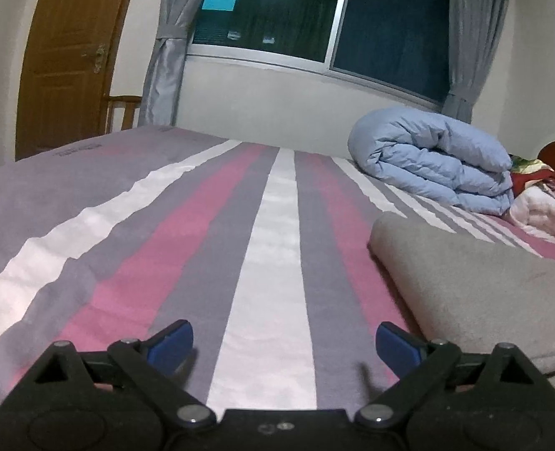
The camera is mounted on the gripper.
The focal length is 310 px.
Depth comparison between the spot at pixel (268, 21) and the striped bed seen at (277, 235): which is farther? spot at pixel (268, 21)
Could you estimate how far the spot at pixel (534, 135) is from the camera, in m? 1.243
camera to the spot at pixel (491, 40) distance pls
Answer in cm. 133.5
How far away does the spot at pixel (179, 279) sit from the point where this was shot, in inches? 8.2
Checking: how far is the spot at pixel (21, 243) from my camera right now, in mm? 202
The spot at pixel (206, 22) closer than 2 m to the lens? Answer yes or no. Yes.
